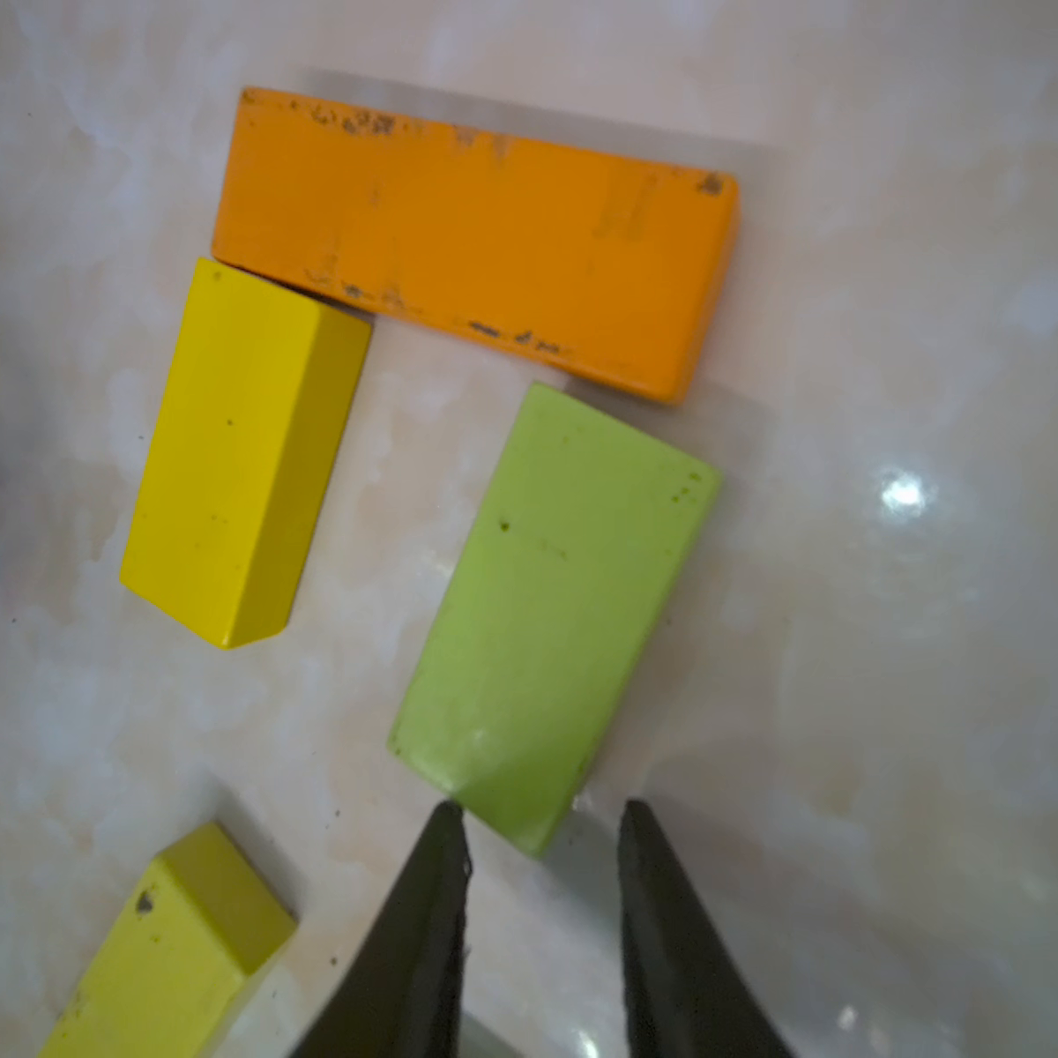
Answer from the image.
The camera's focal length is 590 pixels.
The short yellow block at 267,361 has a width of 3.2 cm.
The depth of the lime green block at 597,501 is 8.3 cm.
A ruler laid along the short yellow block at 267,361 would read about 5.9 cm.
The span of the lime green block at 597,501 from edge to edge is 3.0 cm.
The longest measurement of the lime green block at 597,501 is around 5.9 cm.
The depth of the long orange block at 555,251 is 8.5 cm.
The short yellow block at 267,361 lies at roughly 10.1 cm from the camera.
